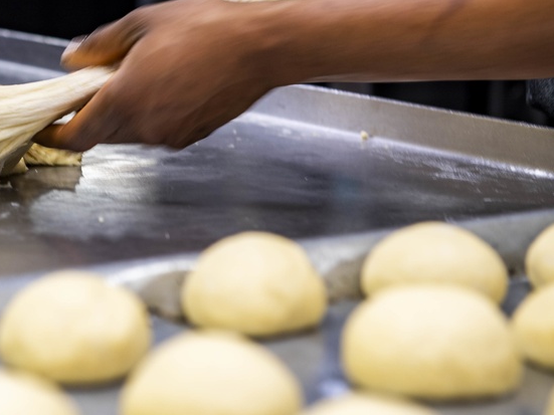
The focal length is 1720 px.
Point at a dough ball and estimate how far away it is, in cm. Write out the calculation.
Location: (431, 345)
Edges: (341, 337), (518, 353)
Size in pixels = √((518 - 341)² + (353 - 337)²) = 178 px
True size ≈ 8.2 cm
Depth = focal length · true size / size in pixels = 1720 · 8.2 / 178 = 79.2 cm
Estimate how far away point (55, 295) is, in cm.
82.0
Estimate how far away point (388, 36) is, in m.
0.96
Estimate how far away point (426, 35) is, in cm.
95.4
